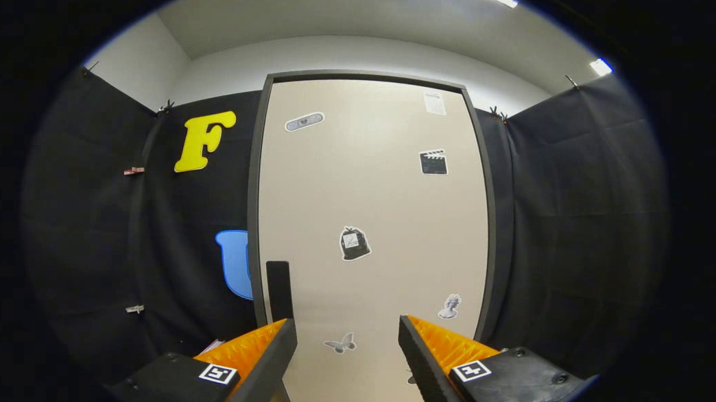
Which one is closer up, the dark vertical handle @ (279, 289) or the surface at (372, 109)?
The dark vertical handle @ (279, 289).

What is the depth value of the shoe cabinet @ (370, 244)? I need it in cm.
Approximately 28.7 cm.

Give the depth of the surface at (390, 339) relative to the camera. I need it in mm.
Approximately 266 mm.

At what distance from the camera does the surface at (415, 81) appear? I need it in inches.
Approximately 13.7 in.

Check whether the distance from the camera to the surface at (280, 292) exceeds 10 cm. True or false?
True.

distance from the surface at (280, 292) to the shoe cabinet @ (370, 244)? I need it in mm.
Approximately 143 mm.

